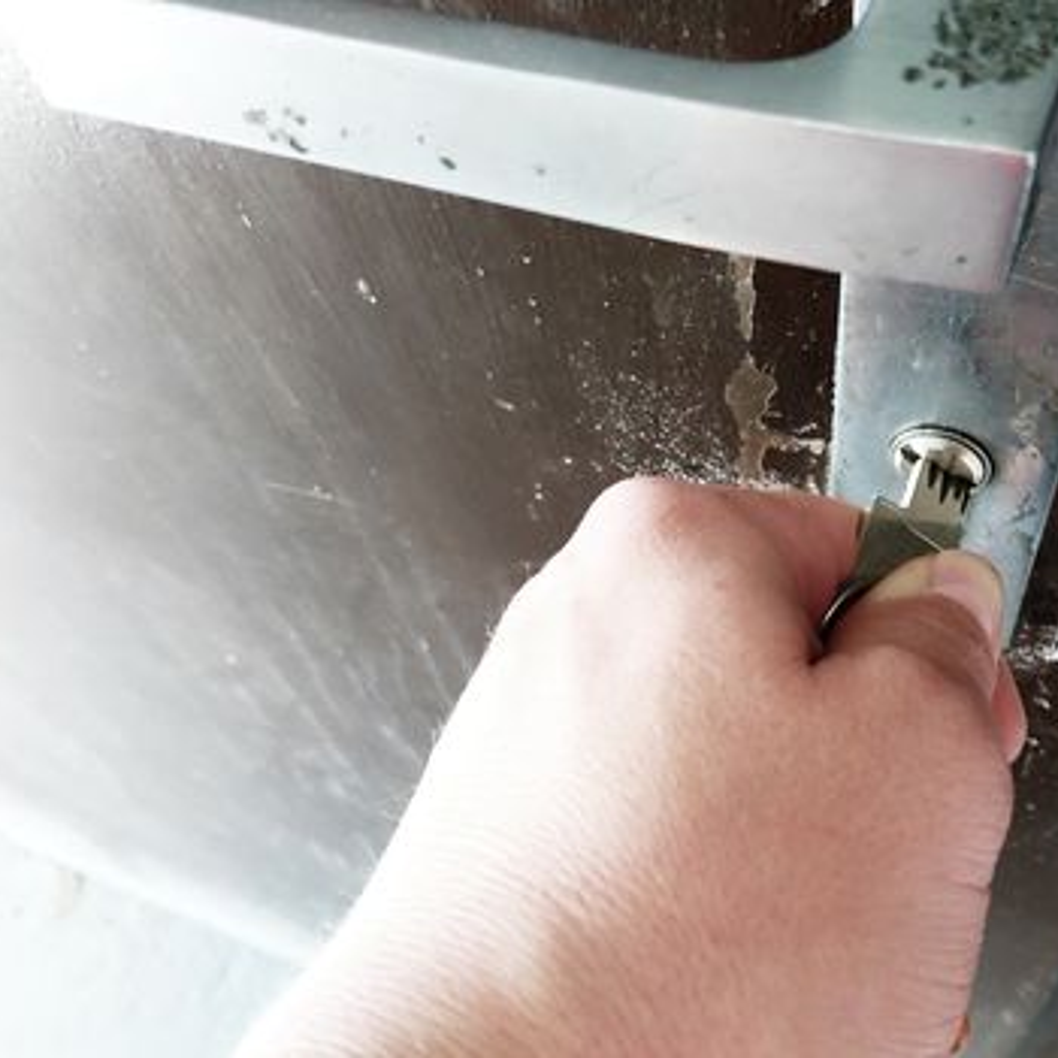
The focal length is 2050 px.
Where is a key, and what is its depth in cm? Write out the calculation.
Pixel: (917, 509)
Opposite edges: (823, 639), (968, 436)
Span in the image = √((968 − 823)² + (639 − 436)²) = 249 px
Real span ≈ 3.3 cm
Depth = focal length × real span / span in the image = 2050 × 3.3 / 249 = 27.2 cm
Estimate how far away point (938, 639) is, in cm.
25.3
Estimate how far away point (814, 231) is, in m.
0.22
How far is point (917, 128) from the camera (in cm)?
20.5
